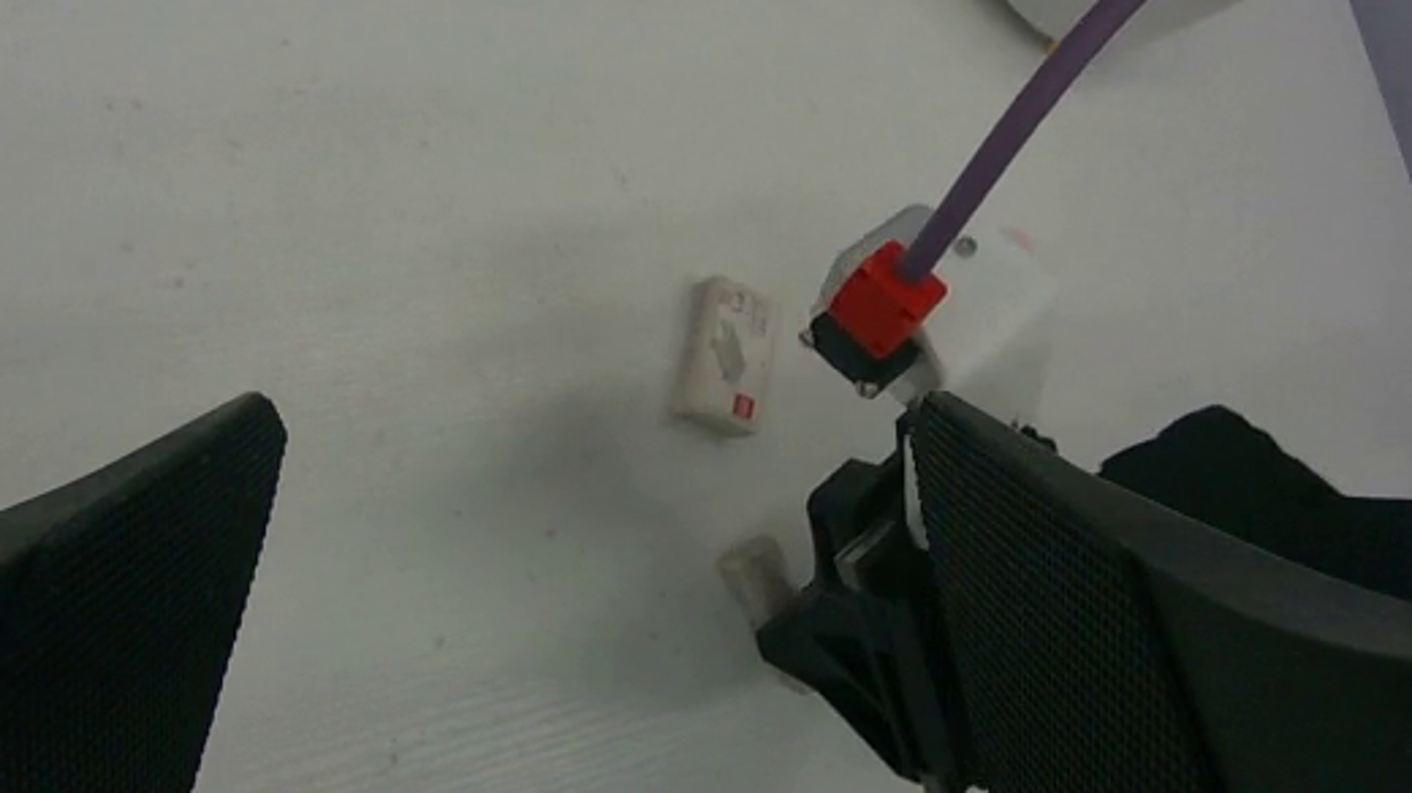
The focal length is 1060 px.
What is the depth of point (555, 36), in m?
0.405
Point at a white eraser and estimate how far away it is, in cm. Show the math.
Pixel: (729, 351)
Edges: (713, 427), (743, 286)
Size in the image = sqrt((743 - 713)^2 + (427 - 286)^2) = 144 px
Real size ≈ 5.4 cm
Distance = focal length * real size / size in the image = 1060 * 5.4 / 144 = 39.8 cm
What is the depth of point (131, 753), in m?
0.107
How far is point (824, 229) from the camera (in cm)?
44.1
